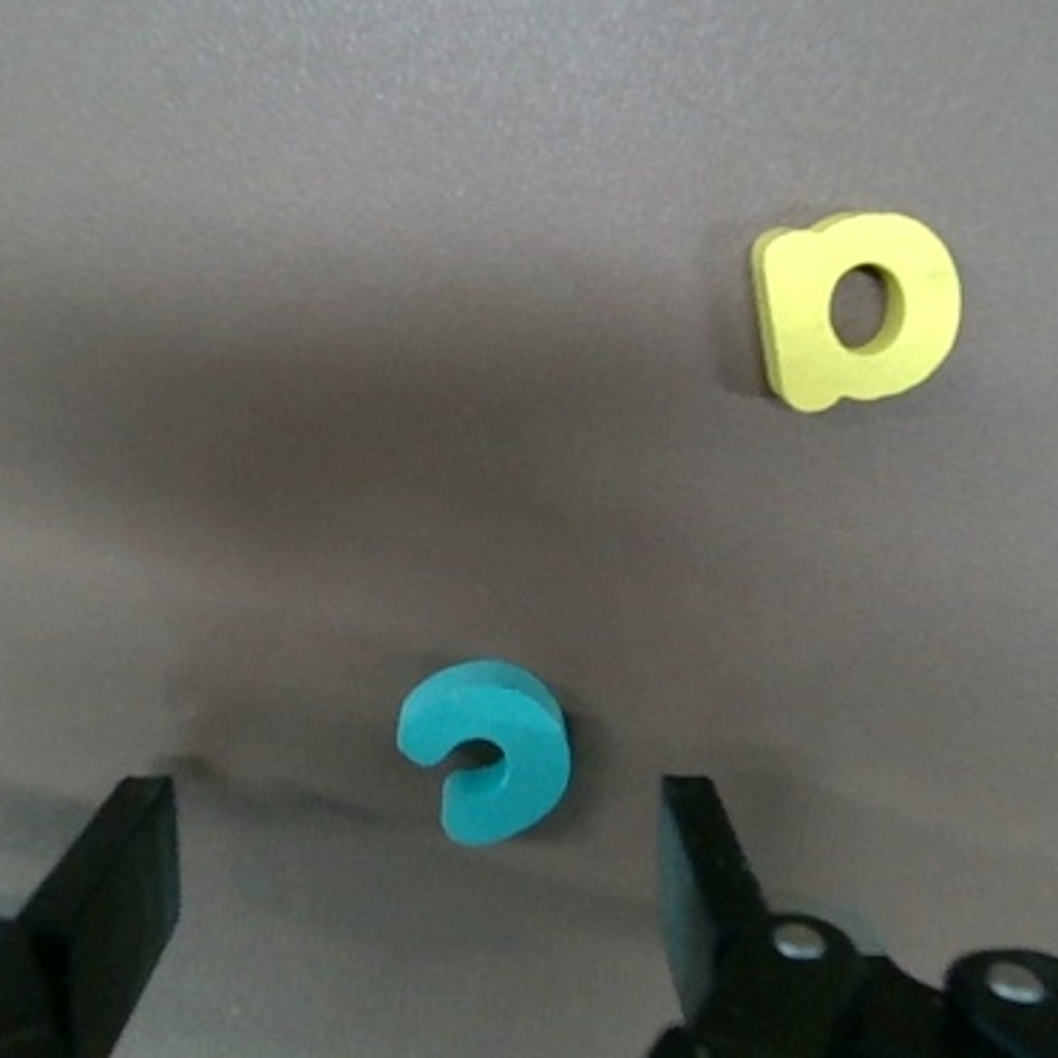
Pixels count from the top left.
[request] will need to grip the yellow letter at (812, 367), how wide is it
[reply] ~26 mm
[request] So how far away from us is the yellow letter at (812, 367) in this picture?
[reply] ~142 mm
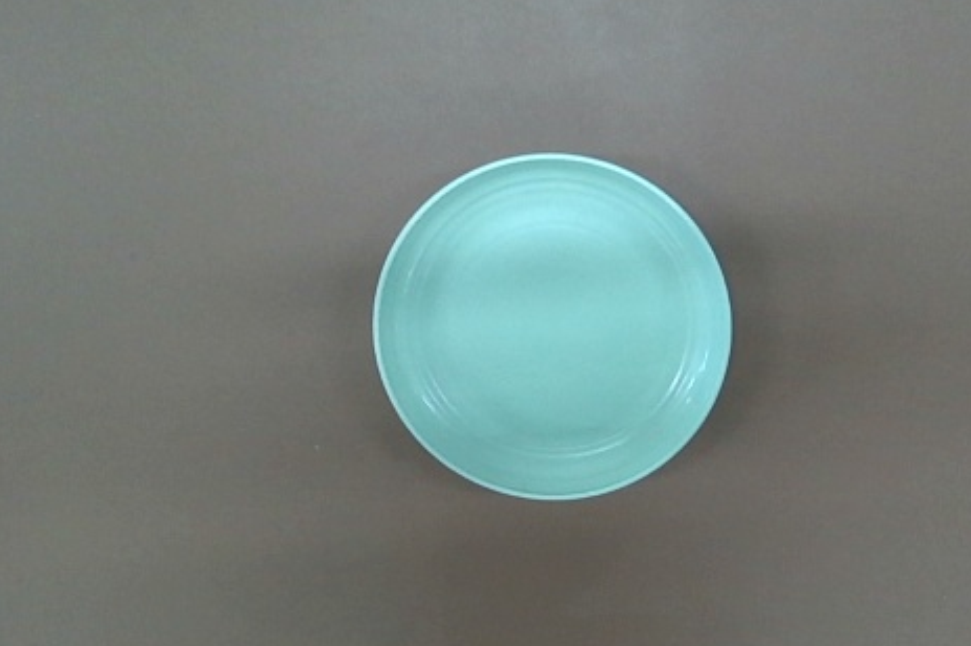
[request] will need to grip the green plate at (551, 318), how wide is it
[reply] ~195 mm
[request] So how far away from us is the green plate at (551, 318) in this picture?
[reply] ~463 mm
